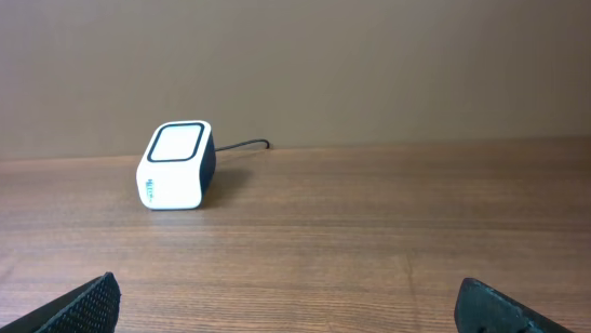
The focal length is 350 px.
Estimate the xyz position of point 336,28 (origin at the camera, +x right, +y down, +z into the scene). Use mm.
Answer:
(64, -215, 546)

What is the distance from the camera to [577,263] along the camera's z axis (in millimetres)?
340

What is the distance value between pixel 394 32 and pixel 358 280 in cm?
38.7

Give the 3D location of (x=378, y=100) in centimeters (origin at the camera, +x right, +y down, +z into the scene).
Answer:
(14.0, -11.2, 59.4)

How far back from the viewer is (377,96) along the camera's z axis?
591mm

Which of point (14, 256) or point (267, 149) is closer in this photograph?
point (14, 256)

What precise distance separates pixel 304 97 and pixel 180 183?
258mm

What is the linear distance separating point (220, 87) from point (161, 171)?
0.206 metres

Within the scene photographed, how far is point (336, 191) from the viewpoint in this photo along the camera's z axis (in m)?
0.492

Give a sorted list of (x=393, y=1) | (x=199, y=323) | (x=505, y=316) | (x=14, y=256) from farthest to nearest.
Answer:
(x=393, y=1) > (x=14, y=256) > (x=199, y=323) > (x=505, y=316)

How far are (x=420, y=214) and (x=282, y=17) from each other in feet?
1.172

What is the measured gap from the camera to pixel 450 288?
0.324 m

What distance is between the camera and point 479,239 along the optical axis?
381mm

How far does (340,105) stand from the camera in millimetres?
603

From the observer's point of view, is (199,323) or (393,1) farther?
(393,1)

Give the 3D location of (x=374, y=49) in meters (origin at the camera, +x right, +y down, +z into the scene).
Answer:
(0.125, -0.186, 0.556)

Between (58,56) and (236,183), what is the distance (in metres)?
0.395

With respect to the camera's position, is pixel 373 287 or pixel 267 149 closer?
pixel 373 287

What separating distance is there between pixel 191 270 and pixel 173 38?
0.391m

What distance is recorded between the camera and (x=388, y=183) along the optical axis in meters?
0.502

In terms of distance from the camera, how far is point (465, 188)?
0.474m

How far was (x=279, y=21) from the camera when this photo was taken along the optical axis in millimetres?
547

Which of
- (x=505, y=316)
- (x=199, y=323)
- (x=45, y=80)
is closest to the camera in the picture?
(x=505, y=316)
